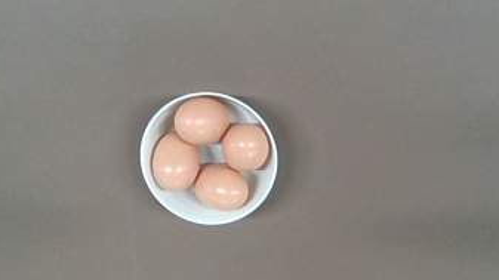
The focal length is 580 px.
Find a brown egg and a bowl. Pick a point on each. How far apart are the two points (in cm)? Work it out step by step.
Brown egg: pixel (221, 188), depth ≈ 50.3 cm
Bowl: pixel (181, 203), depth ≈ 52.3 cm
Gap in the image plane ≈ 4.0 cm
Depth gap = 52.3 - 50.3 = 2.0 cm
Distance = √(gap in the image plane² + depth gap²) = √(4.0² + 2.0²) = 4.5 cm
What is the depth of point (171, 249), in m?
0.582
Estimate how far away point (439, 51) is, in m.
0.497
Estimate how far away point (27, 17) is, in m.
0.513
